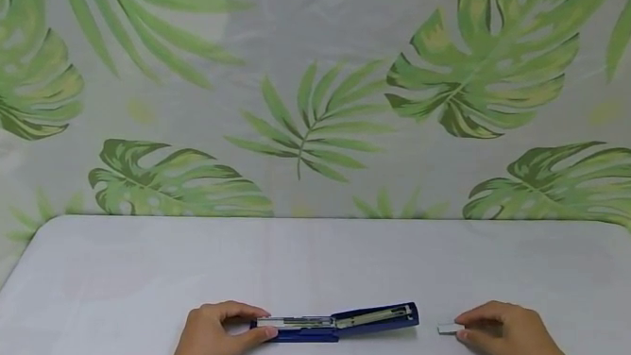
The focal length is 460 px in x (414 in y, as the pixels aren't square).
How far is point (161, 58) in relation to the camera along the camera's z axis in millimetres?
547

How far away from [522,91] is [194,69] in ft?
1.37

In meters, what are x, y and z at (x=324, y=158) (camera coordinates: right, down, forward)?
(0.013, -0.032, 0.683)

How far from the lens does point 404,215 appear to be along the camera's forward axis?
805mm

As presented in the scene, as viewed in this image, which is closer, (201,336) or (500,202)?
(201,336)

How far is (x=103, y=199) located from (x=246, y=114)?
0.34 meters

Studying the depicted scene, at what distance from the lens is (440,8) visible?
516mm

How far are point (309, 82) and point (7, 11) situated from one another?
0.36 m

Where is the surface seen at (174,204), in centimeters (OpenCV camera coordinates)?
(-24.1, 5.2, 76.6)

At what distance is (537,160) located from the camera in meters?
0.70

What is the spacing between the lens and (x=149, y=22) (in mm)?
514

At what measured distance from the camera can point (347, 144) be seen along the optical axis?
0.67 meters

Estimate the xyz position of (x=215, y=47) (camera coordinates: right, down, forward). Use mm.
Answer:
(-120, -173, 532)

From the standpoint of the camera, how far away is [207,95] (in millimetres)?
586

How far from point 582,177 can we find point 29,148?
0.85 meters

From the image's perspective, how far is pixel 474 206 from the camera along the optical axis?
78.5 cm

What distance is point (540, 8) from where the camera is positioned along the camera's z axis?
1.693 feet

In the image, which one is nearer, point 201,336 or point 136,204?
point 201,336

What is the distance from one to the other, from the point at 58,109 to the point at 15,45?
118 mm

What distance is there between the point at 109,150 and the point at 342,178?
0.36 metres
